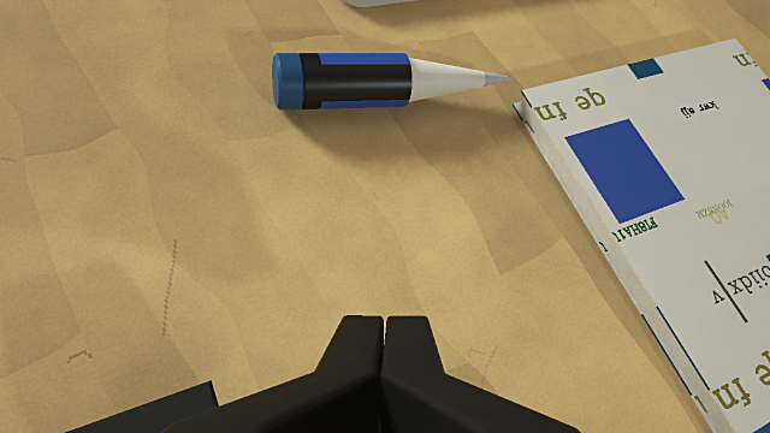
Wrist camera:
Estimate the vertical offset, in the gripper's frame, from the end-effector axis to the book. (Unit: mm)
Up 23 mm
how far should the hand go to the side and up or down to be in front of the marker
(Unit: mm)
Left 9 mm, up 68 mm
For the next grasp on the book, shift left or shift right?
Right
How far vertically does the spot at pixel column 716, row 378 sit from the gripper's forward line, in the gripper's own frame (mm)?
Down 25 mm
How much space is there between your fingertips and the spot at pixel column 637, row 181 (mm)?
Approx. 130 mm
is the gripper right of the spot at pixel column 716, row 378
Yes or no?
No
